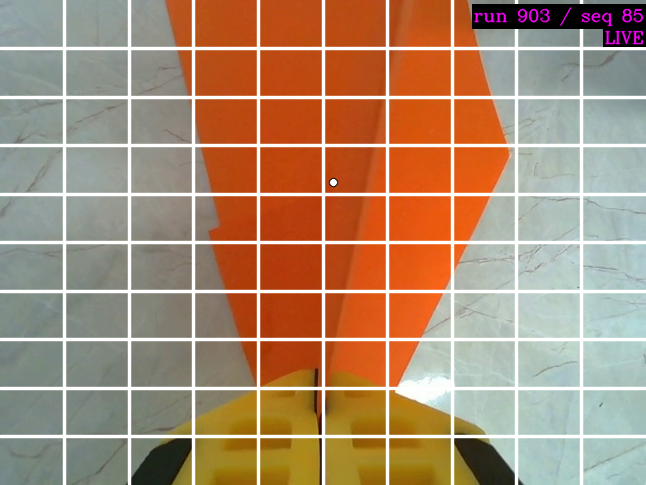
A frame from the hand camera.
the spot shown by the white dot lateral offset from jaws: Right by 0.004 m.
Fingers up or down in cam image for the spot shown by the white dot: Up.
